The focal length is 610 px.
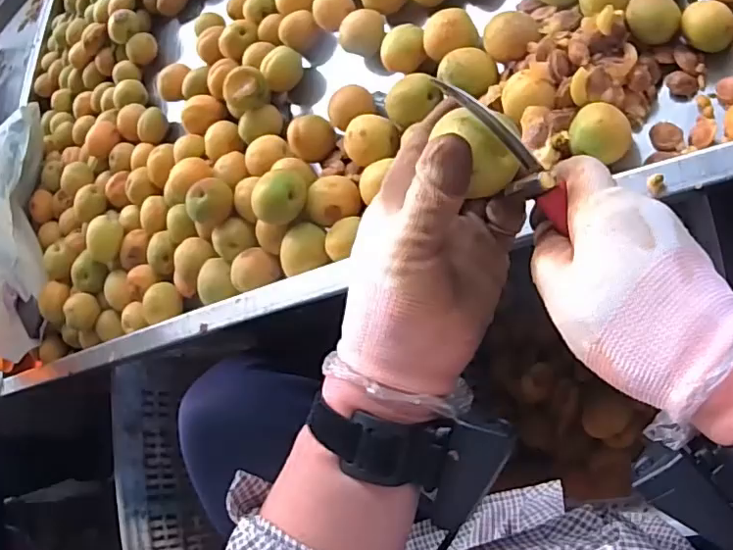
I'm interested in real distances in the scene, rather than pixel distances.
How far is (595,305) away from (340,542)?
183 mm

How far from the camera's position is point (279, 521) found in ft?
1.017

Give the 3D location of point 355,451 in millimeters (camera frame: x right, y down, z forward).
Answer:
(-8, 90, 304)

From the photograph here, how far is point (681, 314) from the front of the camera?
217mm

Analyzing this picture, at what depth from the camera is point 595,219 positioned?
0.242 meters

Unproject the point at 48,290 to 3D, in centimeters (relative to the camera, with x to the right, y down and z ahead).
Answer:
(-41.6, 2.1, 70.2)

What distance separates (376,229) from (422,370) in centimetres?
7.5

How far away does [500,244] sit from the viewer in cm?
33.0

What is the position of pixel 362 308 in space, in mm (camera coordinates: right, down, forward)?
(-2, 17, 302)

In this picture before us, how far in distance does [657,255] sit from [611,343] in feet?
0.136

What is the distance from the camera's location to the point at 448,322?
0.969ft

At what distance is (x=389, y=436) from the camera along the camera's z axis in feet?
0.984

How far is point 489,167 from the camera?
0.279 meters

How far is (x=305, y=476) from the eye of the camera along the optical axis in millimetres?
308

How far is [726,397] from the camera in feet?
0.677
